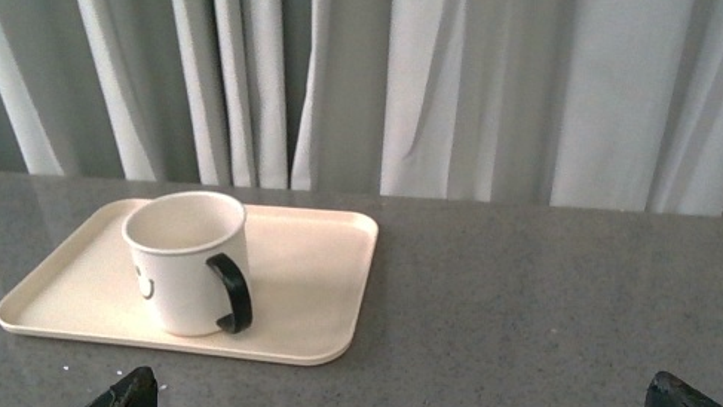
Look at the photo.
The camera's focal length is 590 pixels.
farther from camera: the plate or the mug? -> The plate.
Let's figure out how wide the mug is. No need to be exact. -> Roughly 82 millimetres.
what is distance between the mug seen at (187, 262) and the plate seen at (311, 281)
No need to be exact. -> Roughly 141 millimetres.
